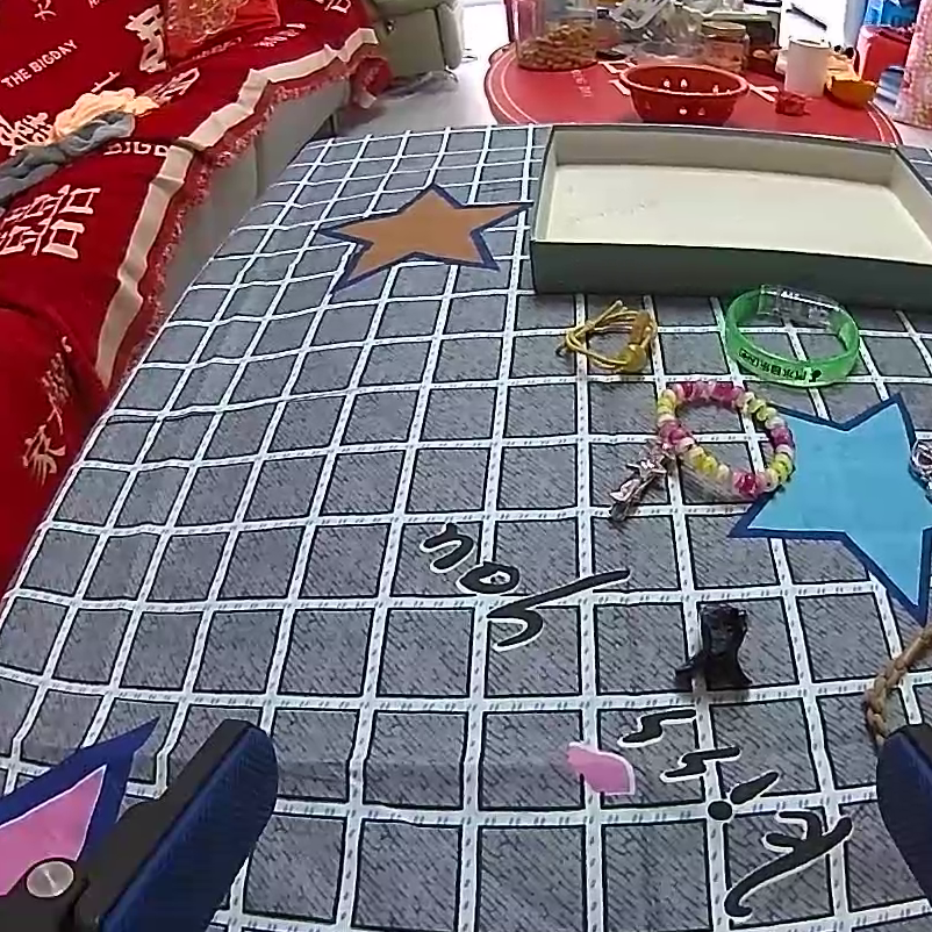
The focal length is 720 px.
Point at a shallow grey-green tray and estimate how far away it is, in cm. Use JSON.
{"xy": [752, 271], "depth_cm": 37.8}
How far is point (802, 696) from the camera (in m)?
0.238
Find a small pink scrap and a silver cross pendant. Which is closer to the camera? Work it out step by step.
Small pink scrap: pixel (601, 769), depth ≈ 22.2 cm
Silver cross pendant: pixel (638, 480), depth ≈ 29.7 cm
Compare the depths: 22.2 < 29.7
Answer: small pink scrap
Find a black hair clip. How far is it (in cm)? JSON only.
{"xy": [715, 651], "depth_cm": 24.4}
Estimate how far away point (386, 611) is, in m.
0.264
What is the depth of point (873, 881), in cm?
19.2
